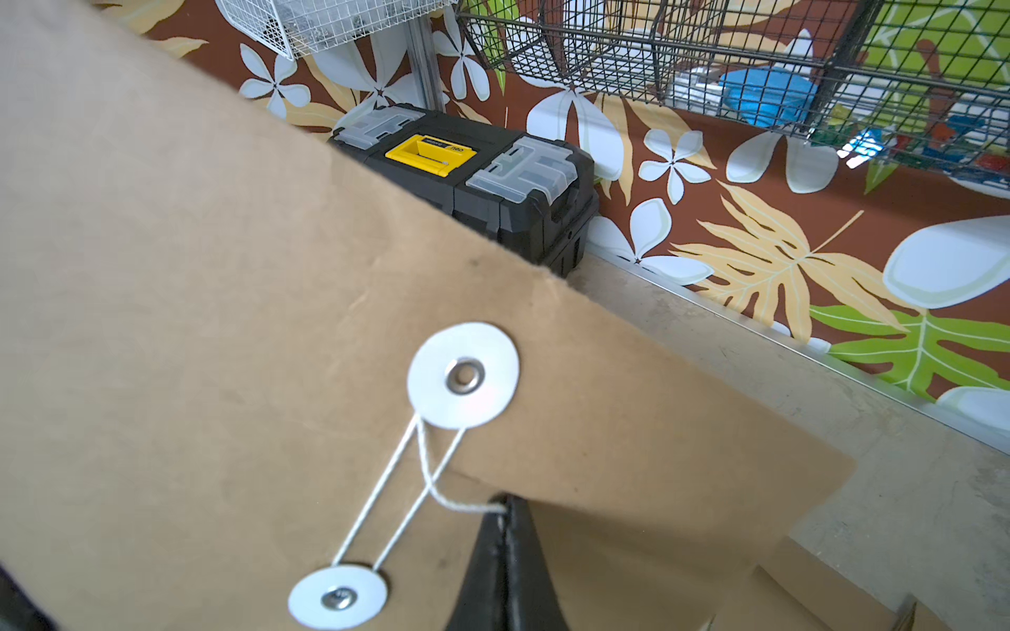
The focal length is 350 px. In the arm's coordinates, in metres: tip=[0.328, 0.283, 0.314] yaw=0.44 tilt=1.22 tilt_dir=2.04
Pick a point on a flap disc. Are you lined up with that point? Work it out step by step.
Flap disc: at (463, 376)
Going straight down, the gripper lands at: (505, 516)
Offset right in the image ~ -0.006 m
Offset up in the image ~ 0.015 m
Image right, in the arm's axes = (cos(yaw), sin(yaw)) = (cos(0.44), sin(0.44)) = (0.905, 0.426)
Image up, in the arm's axes = (-sin(yaw), cos(yaw)) = (-0.426, 0.905)
Move = offset right * image right + offset up * image up = -0.006 * (0.905, 0.426) + 0.015 * (-0.426, 0.905) = (-0.012, 0.011) m
New position = tip + move = (0.328, 0.283) + (-0.012, 0.011) = (0.316, 0.294) m
Length of the move = sqrt((-0.012)**2 + 0.011**2) = 0.016 m
Lined up (within 0.02 m)? 0.016 < 0.02, so yes
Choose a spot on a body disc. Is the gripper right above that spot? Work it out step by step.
Body disc: at (337, 597)
Going straight down, the gripper lands at: (505, 516)
Offset right in the image ~ -0.042 m
Offset up in the image ~ -0.017 m
Image right, in the arm's axes = (cos(yaw), sin(yaw)) = (cos(0.44), sin(0.44)) = (0.905, 0.426)
Image up, in the arm's axes = (-sin(yaw), cos(yaw)) = (-0.426, 0.905)
Move = offset right * image right + offset up * image up = -0.042 * (0.905, 0.426) + (-0.017) * (-0.426, 0.905) = (-0.031, -0.033) m
New position = tip + move = (0.328, 0.283) + (-0.031, -0.033) = (0.297, 0.250) m
Length of the move = sqrt((-0.031)**2 + (-0.033)**2) = 0.045 m
Lined up (within 0.02 m)? 0.045 >= 0.02, so no
